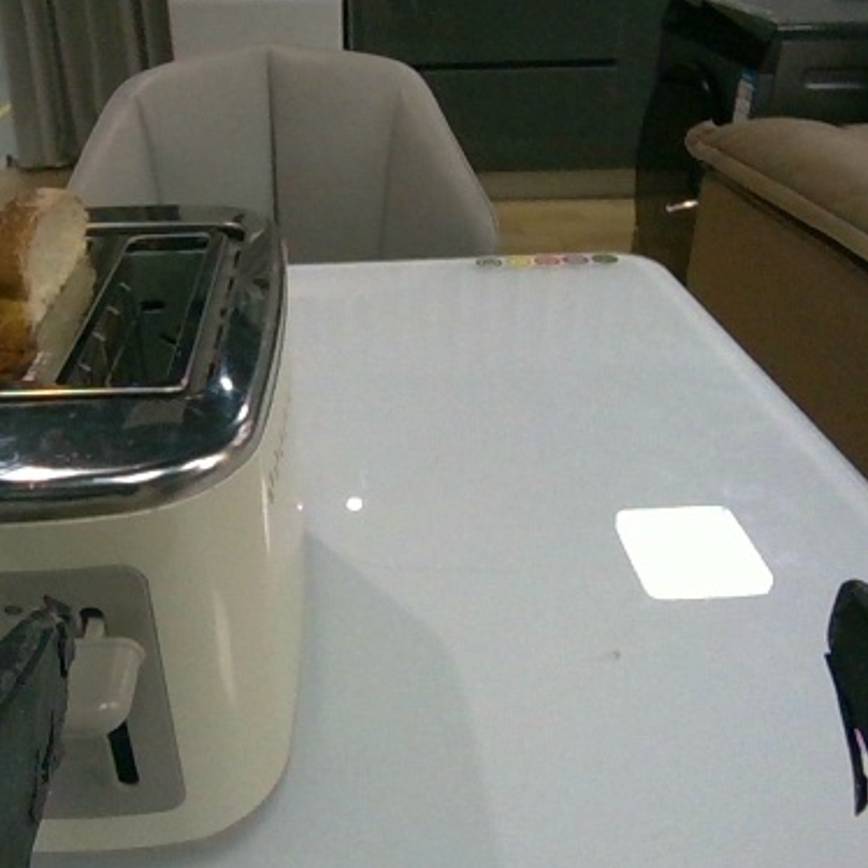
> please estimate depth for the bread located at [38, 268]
33.8 centimetres
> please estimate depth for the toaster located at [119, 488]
25.2 centimetres
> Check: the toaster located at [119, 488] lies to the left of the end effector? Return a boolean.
True
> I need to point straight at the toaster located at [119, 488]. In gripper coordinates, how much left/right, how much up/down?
Left 6.8 centimetres / down 7.6 centimetres
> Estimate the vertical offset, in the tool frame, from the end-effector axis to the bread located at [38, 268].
Down 5.6 centimetres
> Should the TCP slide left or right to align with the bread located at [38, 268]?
Left
